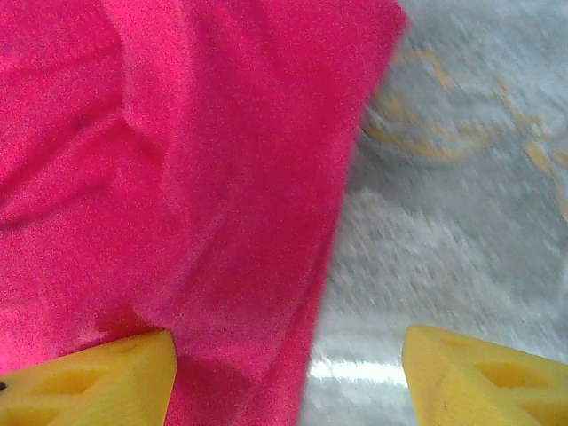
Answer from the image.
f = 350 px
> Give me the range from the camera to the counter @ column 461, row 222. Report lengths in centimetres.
About 10.0 centimetres from the camera.
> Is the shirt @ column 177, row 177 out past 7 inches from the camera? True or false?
false
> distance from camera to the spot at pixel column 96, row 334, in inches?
About 3.8 inches.
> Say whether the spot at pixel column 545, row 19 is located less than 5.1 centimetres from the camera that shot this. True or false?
false
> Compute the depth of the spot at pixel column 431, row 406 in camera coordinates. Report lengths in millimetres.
Estimated at 78 millimetres.
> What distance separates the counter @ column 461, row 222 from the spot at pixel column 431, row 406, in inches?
The distance is about 2.0 inches.
